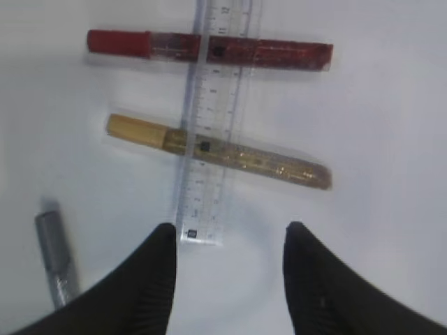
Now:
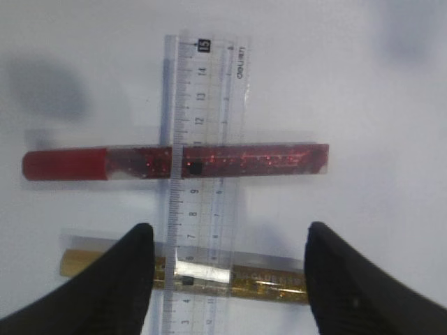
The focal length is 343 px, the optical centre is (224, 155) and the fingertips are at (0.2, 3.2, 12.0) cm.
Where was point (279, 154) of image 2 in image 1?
[288, 48]
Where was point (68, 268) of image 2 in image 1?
[113, 126]
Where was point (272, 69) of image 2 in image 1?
out of view
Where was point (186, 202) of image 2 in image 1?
[208, 80]
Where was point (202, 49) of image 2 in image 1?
out of view
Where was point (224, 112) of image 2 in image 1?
[246, 4]
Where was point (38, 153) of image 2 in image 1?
[98, 32]
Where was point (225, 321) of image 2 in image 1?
[232, 187]
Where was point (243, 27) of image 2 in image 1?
out of view
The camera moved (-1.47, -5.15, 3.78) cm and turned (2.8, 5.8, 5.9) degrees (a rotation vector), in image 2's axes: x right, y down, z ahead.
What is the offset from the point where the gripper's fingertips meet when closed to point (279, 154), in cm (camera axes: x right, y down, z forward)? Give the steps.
In image 1: (288, 48)
Lens distortion: small
With the camera's turn undone = (288, 48) rotated by (-2.8, -5.8, -5.9) degrees = (242, 63)
Shift in y = 63 − 154 = -91 px
Pixels from centre = 63 − 155 = -92 px
Depth = (focal length × move down − pixels from centre × move ahead) ÷ shift = (343 × (-5.15) − (-92) × 3.78) ÷ (-91) = (-1766.45 − (-347.76)) ÷ (-91) = -1418.69 ÷ (-91) = 15.6 cm
Right of the camera = (x − centre x) × depth ÷ focal length = (279 − 224) × 15.6 ÷ 343 = 2.5 cm
Down from the camera = (y − centre y) × depth ÷ focal length = (154 − 155) × 15.6 ÷ 343 = 0.0 cm
Offset = (right, down, depth) − fingertips = (2.5, 0.0, 15.6) − (0.2, 3.2, 12.0) = (2.3, -3.2, 3.6) cm
Between the fingers? no
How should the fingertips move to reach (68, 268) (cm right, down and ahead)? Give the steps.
In image 1: (113, 126)
Lens distortion: small
With the camera's turn undone = (113, 126) rotated by (-2.8, -5.8, -5.9) degrees = (72, 156)
Shift in y = 156 − 268 = -112 px
Pixels from centre = 156 − 155 = 1 px
Depth = (focal length × move down − pixels from centre × move ahead) ÷ shift = (343 × (-5.15) − 1 × 3.78) ÷ (-112) = (-1766.45 − 3.78) ÷ (-112) = -1770.23 ÷ (-112) = 15.8 cm
Right of the camera = (x − centre x) × depth ÷ focal length = (68 − 224) × 15.8 ÷ 343 = -7.2 cm
Down from the camera = (y − centre y) × depth ÷ focal length = (268 − 155) × 15.8 ÷ 343 = 5.2 cm
Offset = (right, down, depth) − fingertips = (-7.2, 5.2, 15.8) − (0.2, 3.2, 12.0) = (-7.4, 2.0, 3.8) cm
Between the fingers? no
